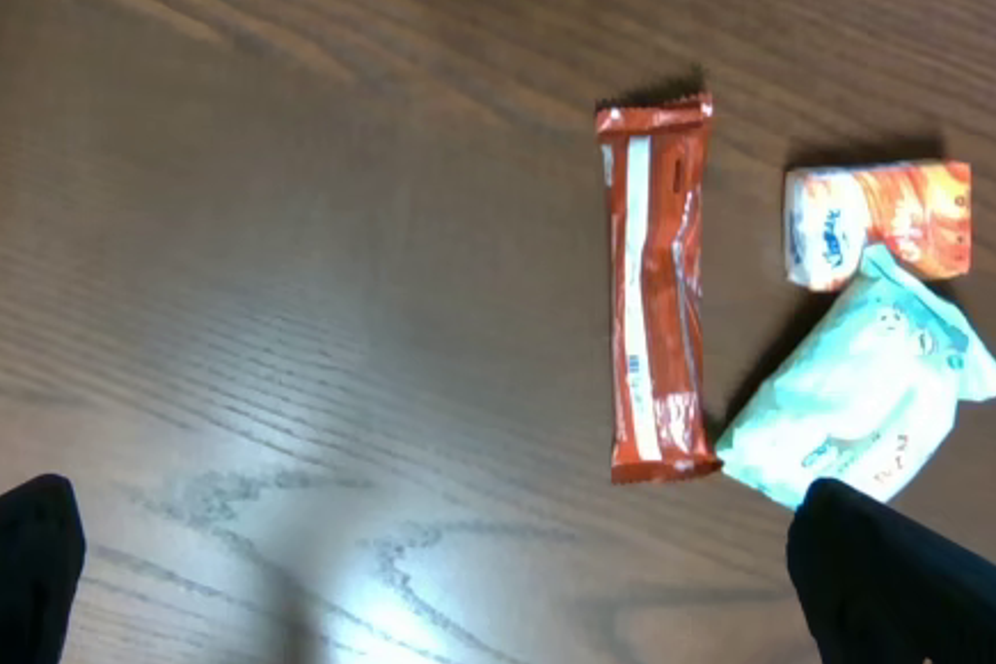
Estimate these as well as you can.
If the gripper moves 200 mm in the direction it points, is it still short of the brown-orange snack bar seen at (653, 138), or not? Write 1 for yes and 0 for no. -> 1
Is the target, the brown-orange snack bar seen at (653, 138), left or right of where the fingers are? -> right
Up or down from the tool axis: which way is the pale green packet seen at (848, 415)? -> down
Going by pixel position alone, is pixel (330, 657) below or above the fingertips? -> below
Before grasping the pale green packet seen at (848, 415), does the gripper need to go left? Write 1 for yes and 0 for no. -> 0
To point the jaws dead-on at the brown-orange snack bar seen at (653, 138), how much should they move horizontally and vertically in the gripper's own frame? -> right 102 mm and down 30 mm
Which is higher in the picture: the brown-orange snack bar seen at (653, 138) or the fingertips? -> the brown-orange snack bar seen at (653, 138)
